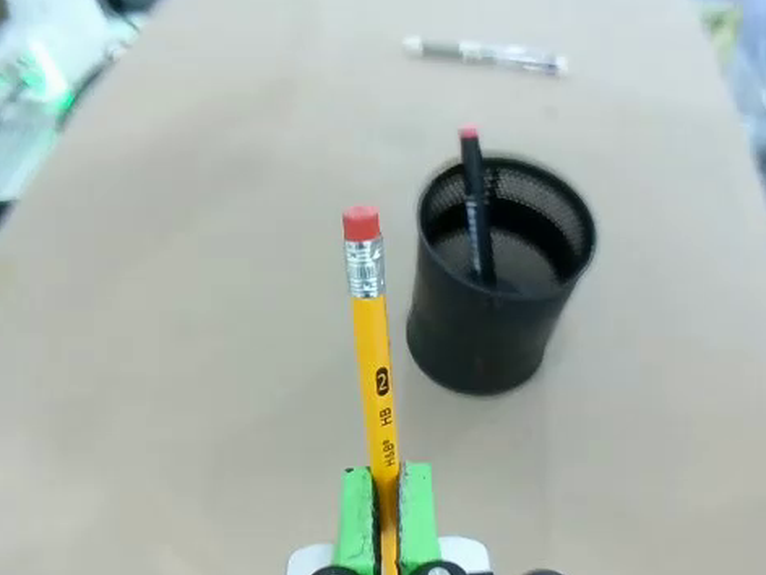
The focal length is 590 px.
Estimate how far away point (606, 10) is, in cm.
50.9
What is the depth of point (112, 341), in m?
0.334
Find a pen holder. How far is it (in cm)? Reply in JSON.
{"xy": [479, 337], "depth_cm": 27.4}
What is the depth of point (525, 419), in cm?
31.2
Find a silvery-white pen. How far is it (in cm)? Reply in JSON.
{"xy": [471, 52], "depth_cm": 44.9}
